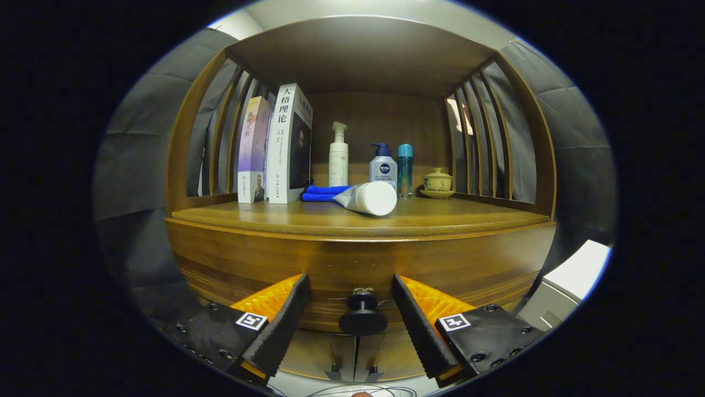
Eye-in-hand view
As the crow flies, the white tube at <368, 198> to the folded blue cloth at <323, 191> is one hundred sixty millimetres.
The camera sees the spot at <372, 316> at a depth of one hundred seven millimetres.
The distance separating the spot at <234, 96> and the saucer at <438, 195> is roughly five hundred twenty-eight millimetres.
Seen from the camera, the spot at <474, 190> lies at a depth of three hundred seventy-six millimetres.
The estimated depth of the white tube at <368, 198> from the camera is one hundred eighty-one millimetres.
